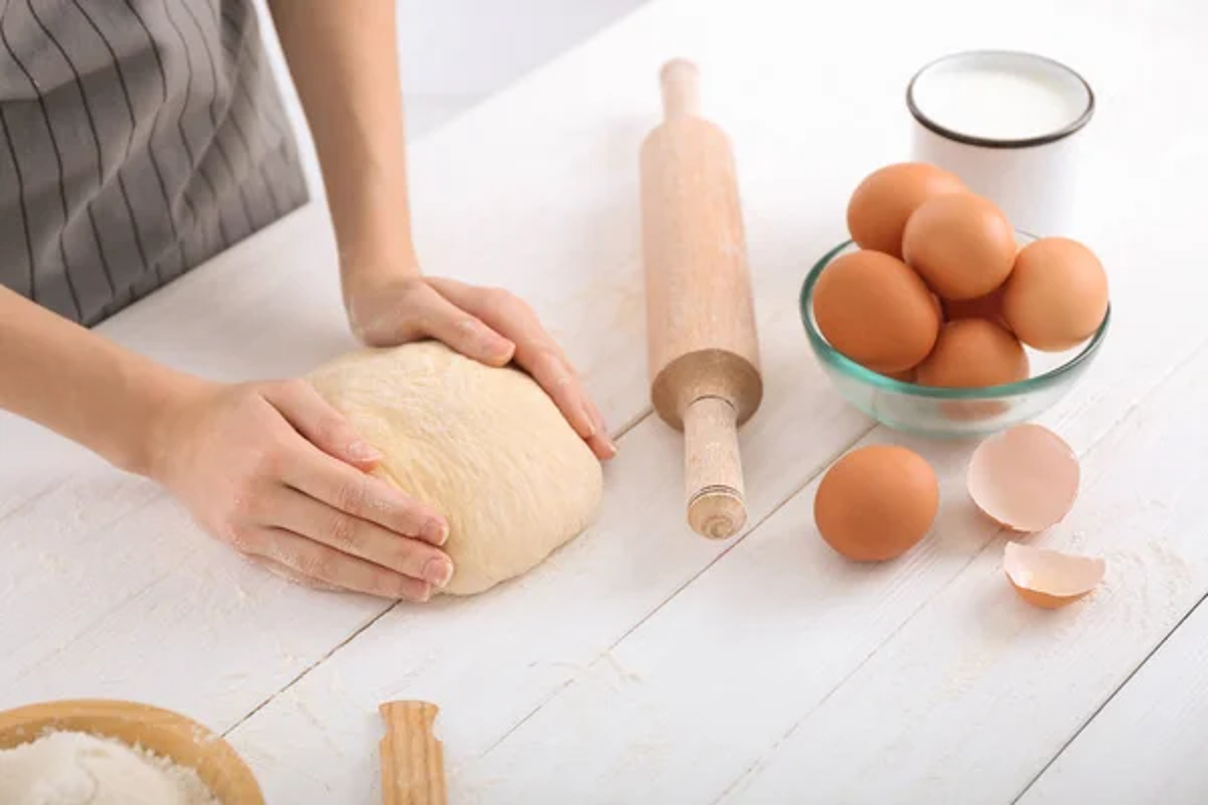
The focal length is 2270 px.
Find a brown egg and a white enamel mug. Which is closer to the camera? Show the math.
Brown egg: at (876, 310), depth: about 101.1 cm
White enamel mug: at (1005, 131), depth: about 112.6 cm
Depths: 101.1 < 112.6
Answer: brown egg
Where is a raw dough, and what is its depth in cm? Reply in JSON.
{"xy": [472, 453], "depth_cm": 101.8}
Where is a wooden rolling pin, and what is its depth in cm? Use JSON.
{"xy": [699, 300], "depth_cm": 107.9}
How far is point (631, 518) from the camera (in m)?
1.044
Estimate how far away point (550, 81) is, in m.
1.346
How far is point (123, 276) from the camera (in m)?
1.194
